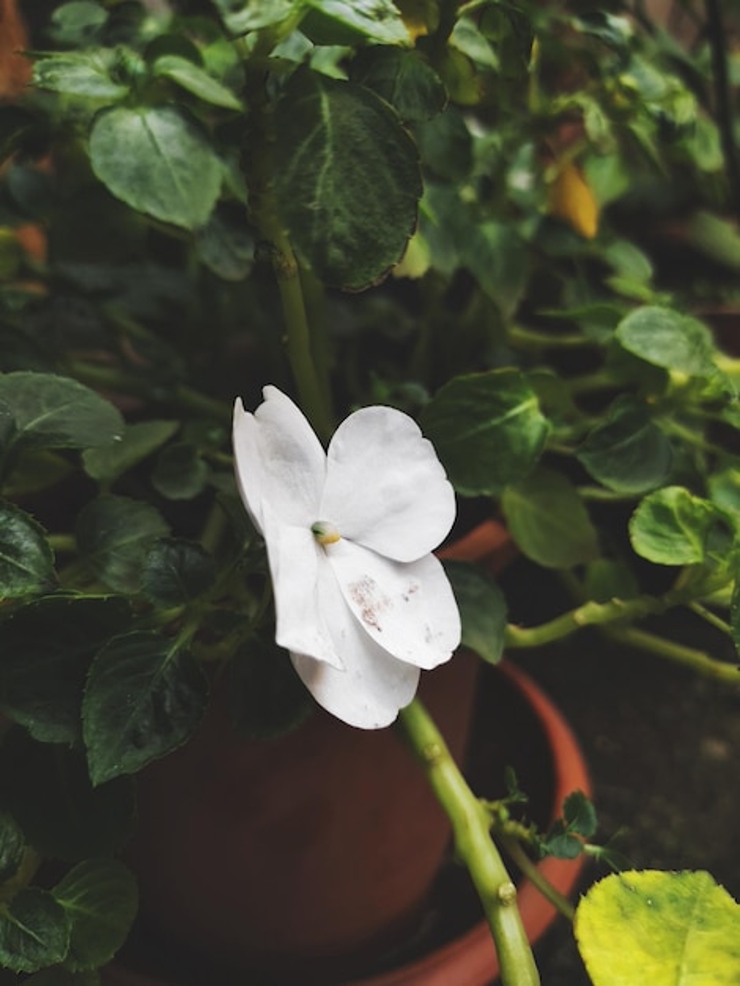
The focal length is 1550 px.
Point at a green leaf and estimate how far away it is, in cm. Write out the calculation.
Location: (334, 181)
Opposite edges: (321, 76), (367, 285)
Size in pixels = √((367 - 321)² + (285 - 76)²) = 214 px
Real size ≈ 3.0 cm
Depth = focal length × real size / size in pixels = 1550 × 3.0 / 214 = 21.7 cm
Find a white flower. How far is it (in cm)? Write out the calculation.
Location: (350, 552)
Opposite edges: (274, 388), (394, 719)
Size in pixels = √((394 - 274)² + (719 - 388)²) = 352 px
Real size ≈ 5.0 cm
Depth = focal length × real size / size in pixels = 1550 × 5.0 / 352 = 22.0 cm
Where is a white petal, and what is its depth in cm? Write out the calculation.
Location: (299, 591)
Opposite edges: (268, 507), (318, 660)
Size in pixels = √((318 - 268)² + (660 - 507)²) = 161 px
Real size ≈ 2.1 cm
Depth = focal length × real size / size in pixels = 1550 × 2.1 / 161 = 20.2 cm
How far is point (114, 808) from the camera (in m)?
0.23
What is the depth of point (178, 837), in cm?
30.4
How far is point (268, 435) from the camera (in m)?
0.21
